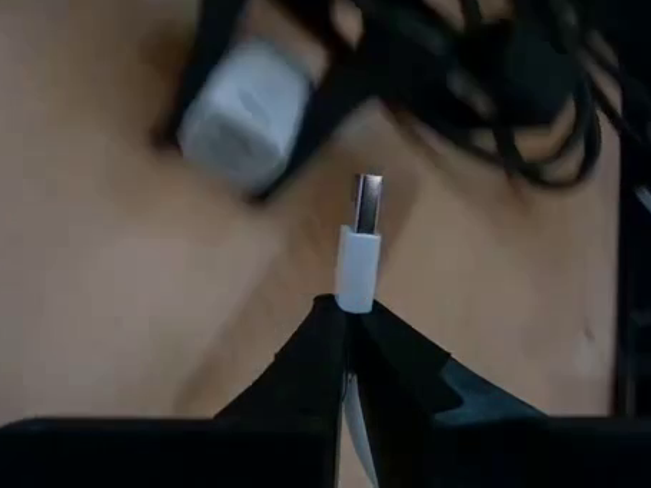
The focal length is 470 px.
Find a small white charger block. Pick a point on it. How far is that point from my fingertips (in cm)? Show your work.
Where the fingertips would meet: at (343, 315), depth: about 11.0 cm
Small white charger block: at (242, 120), depth: about 16.2 cm
Ahead = object depth - fingertip depth = 16.2 - 11.0 = 5.2 cm
Right of the fingertips: about -3.1 cm
Down from the fingertips: about -5.9 cm
Total distance = sqrt(ahead^2 + right^2 + down^2) = sqrt(5.2^2 + (-3.1)^2 + (-5.9)^2) = 8.5 cm
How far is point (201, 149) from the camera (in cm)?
17.5
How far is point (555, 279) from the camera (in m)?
0.307
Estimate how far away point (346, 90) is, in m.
0.178
